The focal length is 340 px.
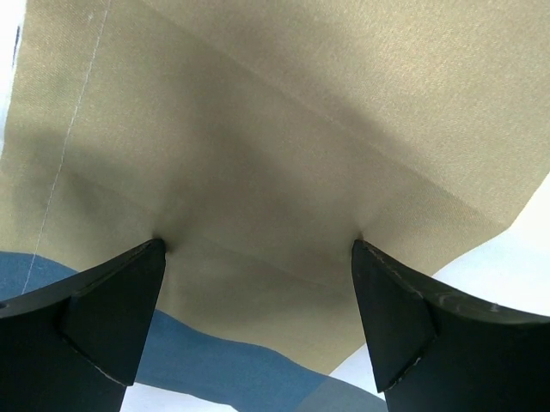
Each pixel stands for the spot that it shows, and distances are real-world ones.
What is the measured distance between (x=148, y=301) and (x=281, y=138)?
8.0cm

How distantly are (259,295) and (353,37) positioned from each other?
4.50 inches

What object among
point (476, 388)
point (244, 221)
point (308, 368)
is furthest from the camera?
point (308, 368)

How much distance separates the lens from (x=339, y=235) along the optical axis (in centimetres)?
14.3

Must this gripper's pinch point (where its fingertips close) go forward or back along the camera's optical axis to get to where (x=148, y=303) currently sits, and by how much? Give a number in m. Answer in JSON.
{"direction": "back", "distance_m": 0.019}

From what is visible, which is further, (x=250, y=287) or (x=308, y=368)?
(x=308, y=368)

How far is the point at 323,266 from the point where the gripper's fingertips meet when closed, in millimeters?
31

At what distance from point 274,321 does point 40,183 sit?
12.0cm

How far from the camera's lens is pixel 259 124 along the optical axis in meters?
0.12

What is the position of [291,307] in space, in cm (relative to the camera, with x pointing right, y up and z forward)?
(1.1, -4.8, 16.4)

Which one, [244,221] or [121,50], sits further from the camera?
[244,221]

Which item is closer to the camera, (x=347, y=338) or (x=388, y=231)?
(x=388, y=231)

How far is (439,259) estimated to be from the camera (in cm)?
14.9

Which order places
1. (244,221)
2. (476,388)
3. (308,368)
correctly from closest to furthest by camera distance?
(476,388) → (244,221) → (308,368)

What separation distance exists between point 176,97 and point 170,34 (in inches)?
0.76

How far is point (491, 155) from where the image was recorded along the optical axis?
0.12 m

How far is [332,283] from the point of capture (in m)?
0.16

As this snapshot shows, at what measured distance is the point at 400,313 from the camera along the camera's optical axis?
0.304 feet

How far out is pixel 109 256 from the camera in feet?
0.49

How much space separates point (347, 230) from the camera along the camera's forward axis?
0.14 m

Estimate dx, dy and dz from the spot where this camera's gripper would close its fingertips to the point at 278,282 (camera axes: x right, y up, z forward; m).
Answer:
(0.010, -0.017, 0.007)

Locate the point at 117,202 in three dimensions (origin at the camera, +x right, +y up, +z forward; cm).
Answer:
(-6.1, 0.3, 13.5)

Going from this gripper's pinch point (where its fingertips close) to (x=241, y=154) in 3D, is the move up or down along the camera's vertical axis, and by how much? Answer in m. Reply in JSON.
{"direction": "up", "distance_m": 0.037}

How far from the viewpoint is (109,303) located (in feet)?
0.33

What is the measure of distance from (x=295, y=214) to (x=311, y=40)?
6.4 cm

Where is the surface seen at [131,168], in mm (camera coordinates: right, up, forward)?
(-52, 15, 128)

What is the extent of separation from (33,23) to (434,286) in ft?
0.47
